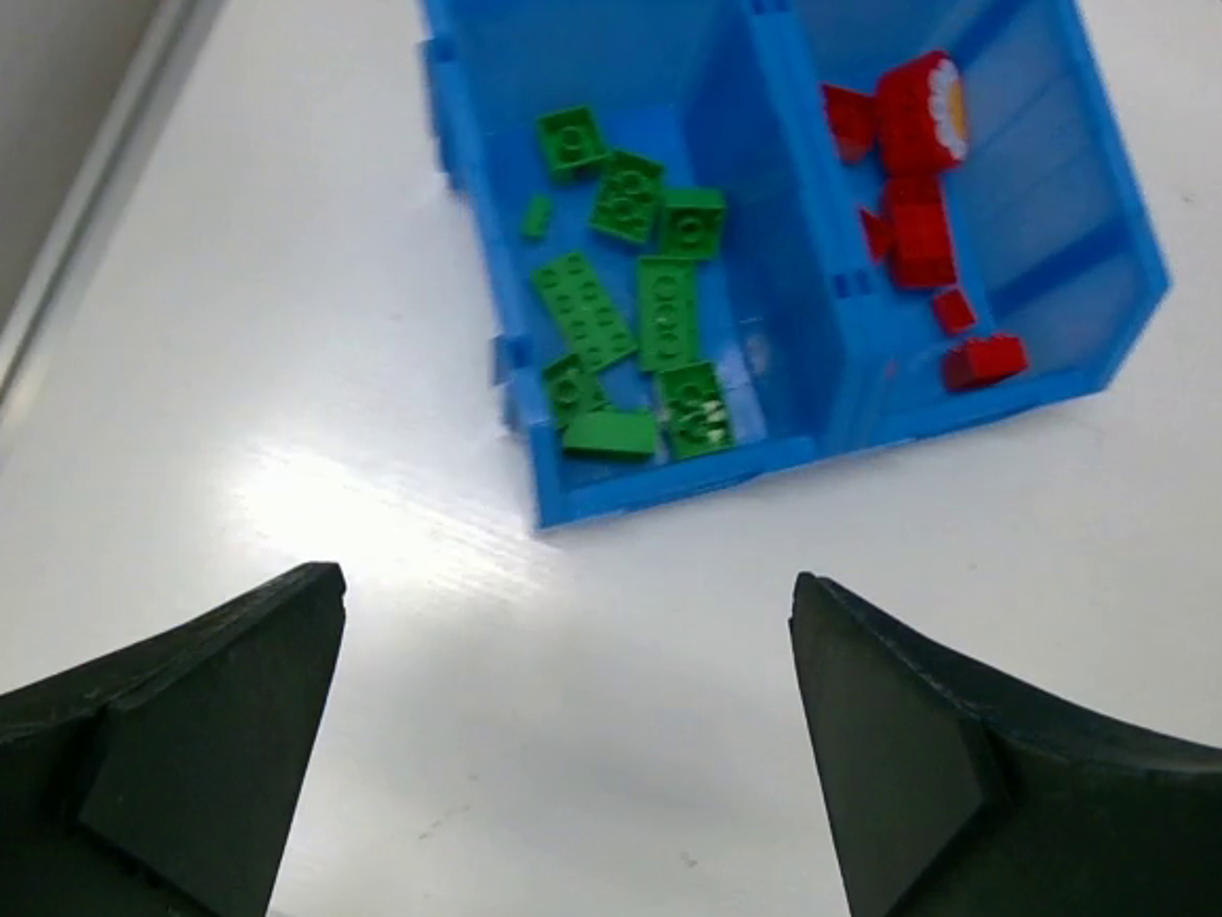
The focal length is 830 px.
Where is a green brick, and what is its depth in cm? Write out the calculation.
Pixel: (692, 395)
Edge pixels: (668, 416), (724, 404)
Size in the image = sqrt((724 - 668)^2 + (416 - 404)^2) = 57 px
Real size: about 3.1 cm
Distance = focal length * real size / size in the image = 830 * 3.1 / 57 = 45.1 cm
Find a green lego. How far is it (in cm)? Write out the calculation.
Pixel: (631, 188)
Edge pixels: (619, 237), (640, 157)
Size in the image = sqrt((640 - 619)^2 + (237 - 157)^2) = 83 px
Real size: about 4.6 cm
Distance = focal length * real size / size in the image = 830 * 4.6 / 83 = 46.0 cm
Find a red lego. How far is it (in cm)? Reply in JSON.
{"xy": [978, 363], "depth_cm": 44.3}
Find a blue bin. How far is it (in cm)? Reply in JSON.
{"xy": [696, 76], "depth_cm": 43.5}
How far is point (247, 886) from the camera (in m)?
0.112
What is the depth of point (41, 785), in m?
0.070
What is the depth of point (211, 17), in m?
0.451
